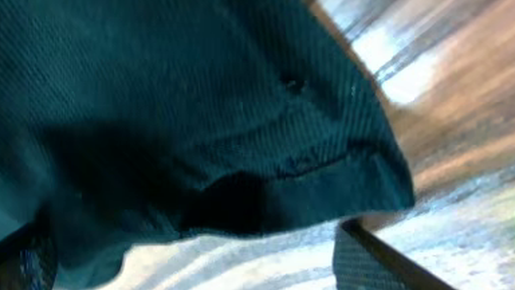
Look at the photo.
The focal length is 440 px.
How much should the claw move across and up or down to aim at the black cloth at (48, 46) in cm? No need to be exact. -> 2 to the left / 5 up
Let me know the depth of the black cloth. [cm] No need to be exact. Leave out the unit. -> 7
